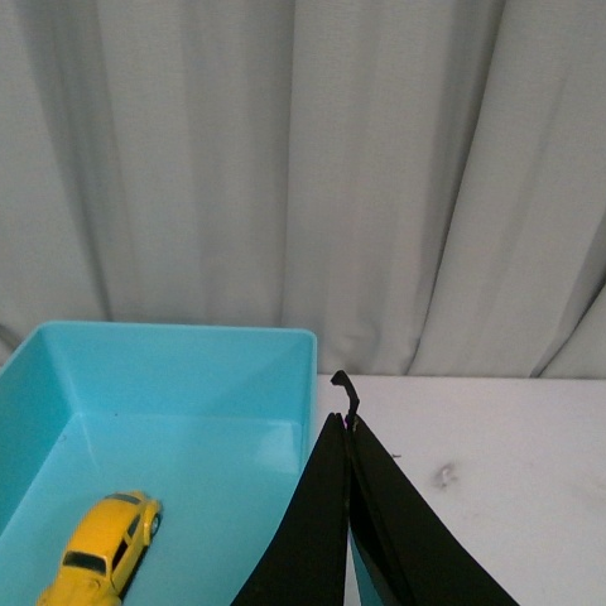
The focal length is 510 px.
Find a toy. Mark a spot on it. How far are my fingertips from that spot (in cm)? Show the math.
Where the fingertips would meet: at (332, 416), depth ≈ 10.2 cm
Toy: at (107, 543), depth ≈ 32.2 cm
Forward = object depth − fingertip depth = 32.2 − 10.2 = 22.0 cm
Right of the fingertips ≈ -12.5 cm
Down from the fingertips ≈ 12.8 cm
Distance = √(forward² + right² + down²) = √(22.0² + (-12.5)² + 12.8²) = 28.4 cm
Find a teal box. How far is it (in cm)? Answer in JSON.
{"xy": [190, 415], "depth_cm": 48.0}
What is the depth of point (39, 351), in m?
0.43
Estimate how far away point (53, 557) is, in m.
0.36
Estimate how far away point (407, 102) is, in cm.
35.5
